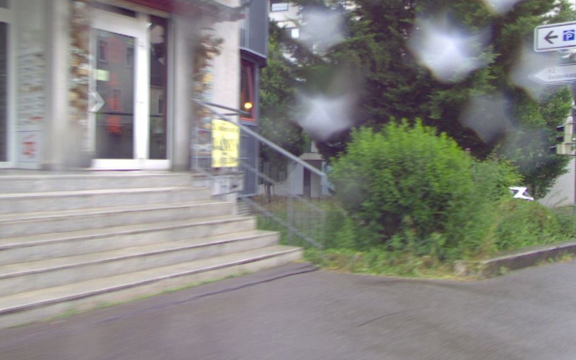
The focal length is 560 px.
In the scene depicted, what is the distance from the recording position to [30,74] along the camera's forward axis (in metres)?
7.87

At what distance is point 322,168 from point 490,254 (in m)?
2.59

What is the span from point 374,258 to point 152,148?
4118 mm

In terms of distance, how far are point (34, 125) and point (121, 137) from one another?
2.69 m

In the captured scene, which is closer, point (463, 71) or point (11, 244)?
point (11, 244)

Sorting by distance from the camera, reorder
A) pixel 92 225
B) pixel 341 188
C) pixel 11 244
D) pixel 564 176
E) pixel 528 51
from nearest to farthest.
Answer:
pixel 11 244 → pixel 92 225 → pixel 341 188 → pixel 528 51 → pixel 564 176

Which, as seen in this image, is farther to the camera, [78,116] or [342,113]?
[342,113]

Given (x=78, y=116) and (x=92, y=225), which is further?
(x=78, y=116)

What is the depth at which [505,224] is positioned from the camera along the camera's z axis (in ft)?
31.1

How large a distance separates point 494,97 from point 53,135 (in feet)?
33.9

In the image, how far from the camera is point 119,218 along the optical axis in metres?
5.85

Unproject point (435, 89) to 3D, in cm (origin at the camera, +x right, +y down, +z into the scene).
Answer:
(330, -198, 1323)

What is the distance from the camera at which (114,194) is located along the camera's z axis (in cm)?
615

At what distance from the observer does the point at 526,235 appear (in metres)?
9.67

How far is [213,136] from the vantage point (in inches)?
323

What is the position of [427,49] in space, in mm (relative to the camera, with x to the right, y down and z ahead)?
(3220, -2956, 13597)

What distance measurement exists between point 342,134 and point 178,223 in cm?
975

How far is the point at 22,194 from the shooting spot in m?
5.22

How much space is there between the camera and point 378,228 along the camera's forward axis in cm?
878

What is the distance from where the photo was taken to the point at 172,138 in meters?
9.47

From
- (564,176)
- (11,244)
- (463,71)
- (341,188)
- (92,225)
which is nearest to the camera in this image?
(11,244)

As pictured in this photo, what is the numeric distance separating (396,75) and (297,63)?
462cm

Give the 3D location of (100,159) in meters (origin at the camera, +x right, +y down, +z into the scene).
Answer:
(-2.86, -0.30, 8.26)
